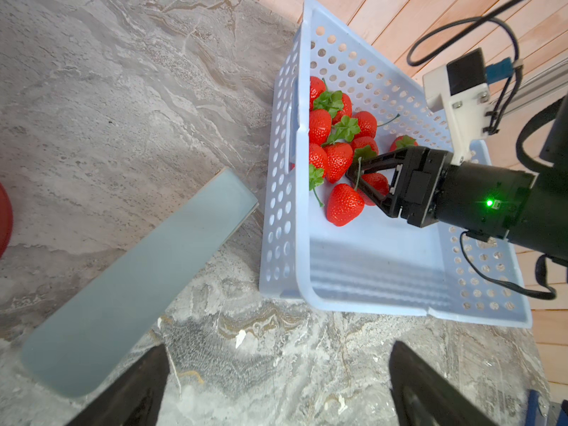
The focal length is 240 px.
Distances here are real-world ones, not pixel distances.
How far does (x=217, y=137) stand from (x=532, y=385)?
63.6 centimetres

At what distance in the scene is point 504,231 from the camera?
0.190 meters

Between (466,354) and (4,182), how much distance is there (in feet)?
1.687

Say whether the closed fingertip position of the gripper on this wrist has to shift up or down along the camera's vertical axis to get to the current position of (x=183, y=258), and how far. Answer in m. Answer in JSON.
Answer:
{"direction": "up", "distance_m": 0.029}

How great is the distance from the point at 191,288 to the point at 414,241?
0.303 metres

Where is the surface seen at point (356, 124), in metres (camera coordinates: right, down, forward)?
(0.082, -0.093, 0.276)

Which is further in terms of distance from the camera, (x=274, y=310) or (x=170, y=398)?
(x=274, y=310)

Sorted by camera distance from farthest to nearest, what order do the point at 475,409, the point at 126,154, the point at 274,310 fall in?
the point at 274,310
the point at 126,154
the point at 475,409

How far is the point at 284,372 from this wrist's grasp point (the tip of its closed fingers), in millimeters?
126

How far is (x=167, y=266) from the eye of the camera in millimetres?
122

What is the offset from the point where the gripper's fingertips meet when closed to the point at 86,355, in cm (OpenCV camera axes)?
(-7.7, 0.1, -0.2)

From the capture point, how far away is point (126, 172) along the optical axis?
0.176 m

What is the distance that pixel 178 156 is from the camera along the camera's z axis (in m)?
0.201

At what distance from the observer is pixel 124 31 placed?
206 millimetres

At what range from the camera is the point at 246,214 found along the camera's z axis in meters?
0.167

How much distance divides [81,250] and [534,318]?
2.694 feet

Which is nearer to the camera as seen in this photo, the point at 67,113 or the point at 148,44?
the point at 67,113

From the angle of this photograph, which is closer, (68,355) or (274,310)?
(68,355)

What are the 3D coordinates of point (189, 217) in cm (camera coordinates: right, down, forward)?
(-5.6, 0.3, 13.8)

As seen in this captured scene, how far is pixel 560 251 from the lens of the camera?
171 millimetres

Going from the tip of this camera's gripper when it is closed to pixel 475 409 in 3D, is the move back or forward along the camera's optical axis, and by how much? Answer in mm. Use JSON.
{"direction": "back", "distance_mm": 32}

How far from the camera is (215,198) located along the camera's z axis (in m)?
0.154

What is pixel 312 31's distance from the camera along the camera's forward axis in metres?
0.236

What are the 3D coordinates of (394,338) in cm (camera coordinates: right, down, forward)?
(12.7, 13.5, 27.6)

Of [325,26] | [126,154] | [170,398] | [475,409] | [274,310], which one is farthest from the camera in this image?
[325,26]

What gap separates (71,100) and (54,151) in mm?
40

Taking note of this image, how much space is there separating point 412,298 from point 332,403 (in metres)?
0.164
